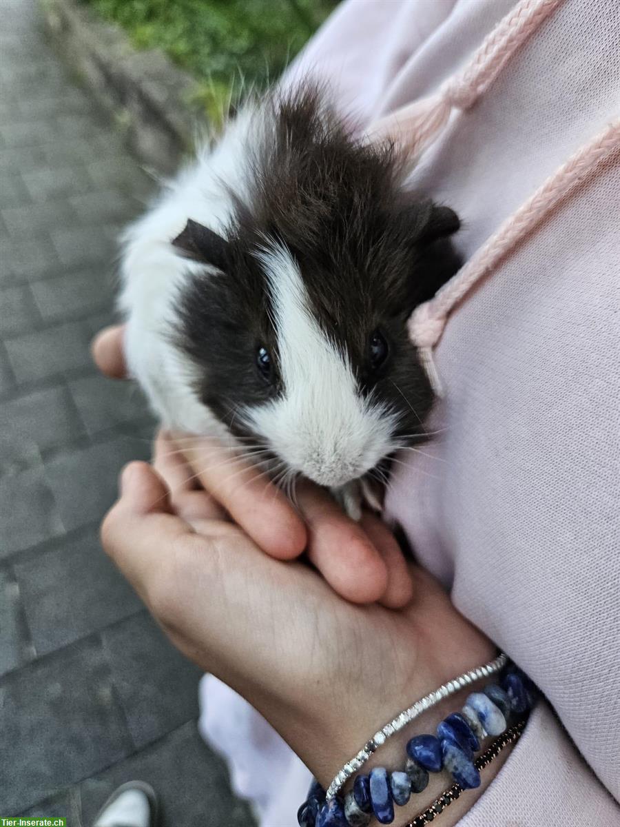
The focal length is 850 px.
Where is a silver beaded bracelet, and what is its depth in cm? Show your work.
Pixel: (409, 719)
Endpoints: (326, 793), (501, 652)
Span in the image = √((501 - 326)² + (793 - 652)²) = 225 px
Real span ≈ 5.3 cm
Depth = focal length · real span / span in the image = 850 · 5.3 / 225 = 20.0 cm
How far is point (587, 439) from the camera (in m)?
0.178
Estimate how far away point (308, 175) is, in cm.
23.0
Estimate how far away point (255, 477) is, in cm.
24.6
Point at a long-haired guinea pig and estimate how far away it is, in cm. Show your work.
Pixel: (289, 294)
Endpoints: (276, 92), (299, 473)
Span in the image = √((299 - 276)² + (473 - 92)²) = 382 px
Real span ≈ 10.5 cm
Depth = focal length · real span / span in the image = 850 · 10.5 / 382 = 23.4 cm
